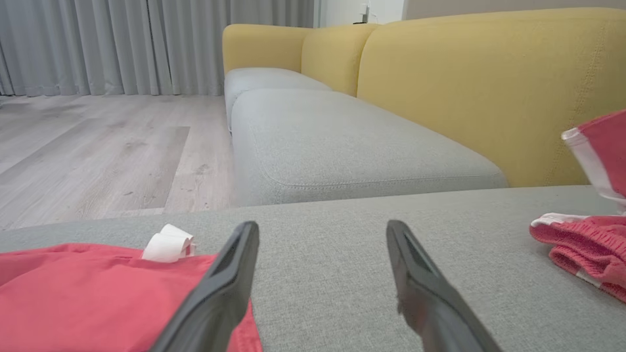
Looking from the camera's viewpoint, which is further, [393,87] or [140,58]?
[140,58]

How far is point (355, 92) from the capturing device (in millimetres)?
1688

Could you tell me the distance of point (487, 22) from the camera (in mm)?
870

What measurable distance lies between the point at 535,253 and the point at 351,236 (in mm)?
182

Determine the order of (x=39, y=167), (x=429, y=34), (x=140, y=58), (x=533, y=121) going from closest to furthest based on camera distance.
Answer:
(x=533, y=121) < (x=429, y=34) < (x=39, y=167) < (x=140, y=58)

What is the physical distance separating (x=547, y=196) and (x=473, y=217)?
0.614 ft

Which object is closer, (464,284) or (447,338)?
(447,338)

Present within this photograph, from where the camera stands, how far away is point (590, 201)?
449 millimetres

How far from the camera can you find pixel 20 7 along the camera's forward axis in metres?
2.826

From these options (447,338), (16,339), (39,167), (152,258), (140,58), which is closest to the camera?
(447,338)

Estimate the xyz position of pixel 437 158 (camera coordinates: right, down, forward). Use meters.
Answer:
(0.266, -0.037, 0.683)

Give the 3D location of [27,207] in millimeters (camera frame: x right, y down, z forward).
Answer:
(-1002, 111, 1114)

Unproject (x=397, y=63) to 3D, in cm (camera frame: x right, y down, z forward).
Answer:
(32.6, -42.9, 126.0)

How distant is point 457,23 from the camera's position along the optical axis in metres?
0.981

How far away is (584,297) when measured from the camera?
0.797 feet

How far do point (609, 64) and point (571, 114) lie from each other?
4.17 inches

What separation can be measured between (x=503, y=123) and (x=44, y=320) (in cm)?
87.7

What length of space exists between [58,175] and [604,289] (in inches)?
69.62

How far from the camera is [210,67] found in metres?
3.416

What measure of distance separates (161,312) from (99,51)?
3.717 meters

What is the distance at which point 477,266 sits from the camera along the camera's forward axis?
0.907 ft

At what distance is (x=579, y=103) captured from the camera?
24.26 inches

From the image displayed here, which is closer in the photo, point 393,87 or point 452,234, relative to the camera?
point 452,234
